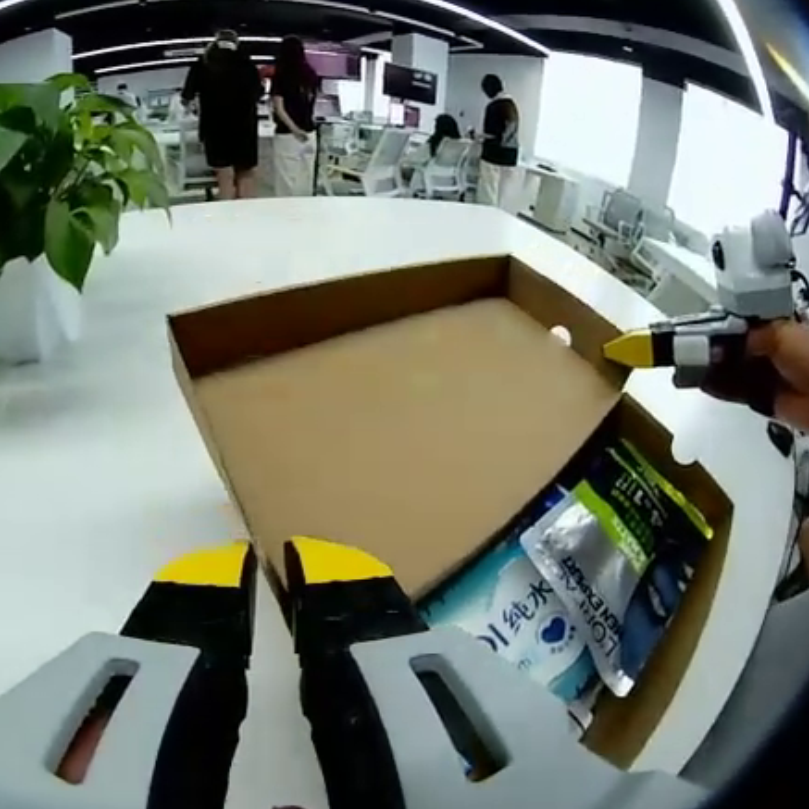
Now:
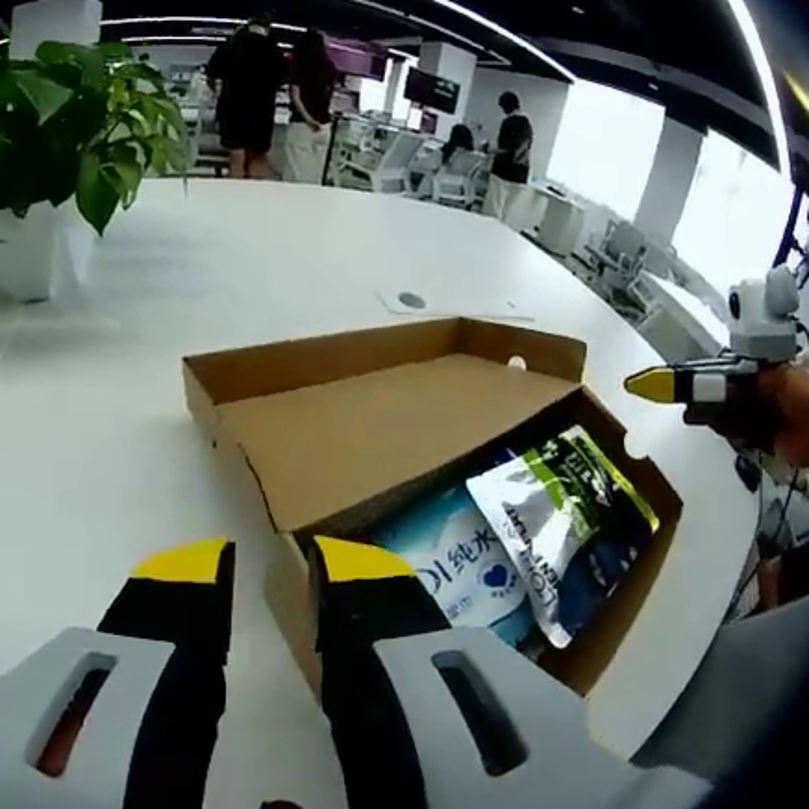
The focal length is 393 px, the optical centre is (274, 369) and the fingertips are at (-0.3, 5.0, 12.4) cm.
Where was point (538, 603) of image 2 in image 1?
[599, 654]
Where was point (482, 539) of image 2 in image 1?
[537, 592]
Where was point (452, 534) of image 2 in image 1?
[506, 591]
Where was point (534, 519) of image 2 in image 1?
[591, 563]
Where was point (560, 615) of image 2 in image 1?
[622, 662]
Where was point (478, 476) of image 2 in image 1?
[531, 527]
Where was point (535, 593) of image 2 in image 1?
[596, 643]
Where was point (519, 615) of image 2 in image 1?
[578, 668]
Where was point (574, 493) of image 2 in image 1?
[629, 520]
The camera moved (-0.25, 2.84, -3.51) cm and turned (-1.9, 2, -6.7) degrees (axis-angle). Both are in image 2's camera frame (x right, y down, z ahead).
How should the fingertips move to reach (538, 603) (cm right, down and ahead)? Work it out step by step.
In image 1: (599, 654)
Lens distortion: too large to triangulate
Depth ≈ 14.4 cm
Right of the camera ≈ 13.9 cm
Down from the camera ≈ 12.3 cm
From the fingertips = (right, down, depth) − fingertips = (13.9, 12.3, 14.4) − (-0.3, 5.0, 12.4) = (14.2, 7.3, 2.0) cm
Between the fingers? no
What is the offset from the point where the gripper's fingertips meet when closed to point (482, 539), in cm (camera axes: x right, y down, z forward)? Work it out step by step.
In image 1: (537, 592)
Lens distortion: too large to triangulate
Depth ≈ 19.2 cm
Right of the camera ≈ 12.2 cm
Down from the camera ≈ 10.0 cm
From the fingertips = (right, down, depth) − fingertips = (12.2, 10.0, 19.2) − (-0.3, 5.0, 12.4) = (12.5, 5.0, 6.8) cm
Between the fingers? no
